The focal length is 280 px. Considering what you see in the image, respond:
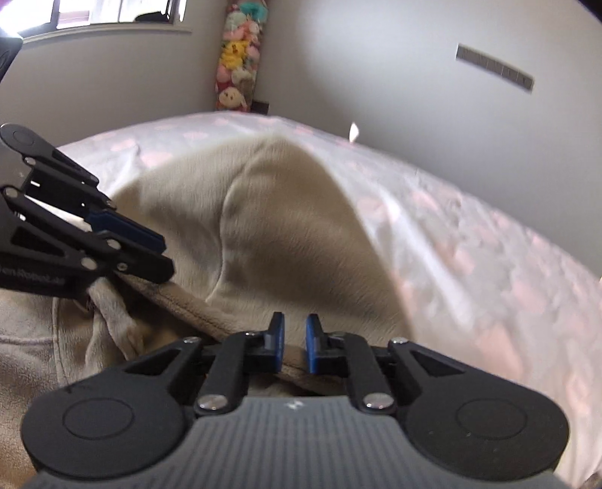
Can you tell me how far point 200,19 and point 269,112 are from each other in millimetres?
830

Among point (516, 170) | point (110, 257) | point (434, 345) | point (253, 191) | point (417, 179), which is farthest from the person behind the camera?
point (516, 170)

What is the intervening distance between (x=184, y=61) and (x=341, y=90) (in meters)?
0.977

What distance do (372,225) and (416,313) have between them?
0.507 feet

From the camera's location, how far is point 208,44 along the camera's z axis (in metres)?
1.366

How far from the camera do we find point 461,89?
107.1 cm

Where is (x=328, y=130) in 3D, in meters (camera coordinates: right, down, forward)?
(0.187, -0.730, 1.596)

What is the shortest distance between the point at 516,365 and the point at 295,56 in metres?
1.830

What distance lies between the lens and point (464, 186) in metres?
1.272

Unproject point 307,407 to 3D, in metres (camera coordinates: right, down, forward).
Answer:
(0.002, 0.036, 0.055)

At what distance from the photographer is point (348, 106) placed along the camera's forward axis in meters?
1.454

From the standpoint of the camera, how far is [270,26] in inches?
54.48

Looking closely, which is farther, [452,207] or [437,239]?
[452,207]

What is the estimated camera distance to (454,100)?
44.10 inches

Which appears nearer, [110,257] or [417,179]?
[110,257]

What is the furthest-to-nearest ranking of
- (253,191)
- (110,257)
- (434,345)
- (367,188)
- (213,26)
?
(213,26), (367,188), (434,345), (253,191), (110,257)

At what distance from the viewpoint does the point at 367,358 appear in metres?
0.074

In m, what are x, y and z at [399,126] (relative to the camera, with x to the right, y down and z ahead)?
(0.558, -0.675, 1.350)

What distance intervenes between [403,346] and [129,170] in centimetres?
47.8

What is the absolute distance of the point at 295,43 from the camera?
138.9 centimetres

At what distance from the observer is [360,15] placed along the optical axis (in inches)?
44.50

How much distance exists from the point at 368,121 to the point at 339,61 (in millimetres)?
406

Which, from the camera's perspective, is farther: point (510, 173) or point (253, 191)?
point (510, 173)
